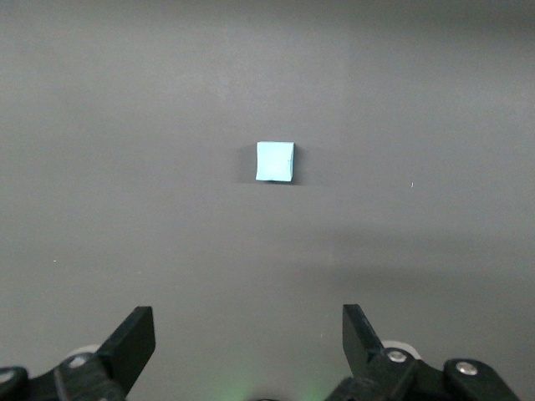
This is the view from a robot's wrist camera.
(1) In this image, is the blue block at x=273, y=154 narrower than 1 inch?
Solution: Nope
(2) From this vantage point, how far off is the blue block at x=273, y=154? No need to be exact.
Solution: 0.55 meters
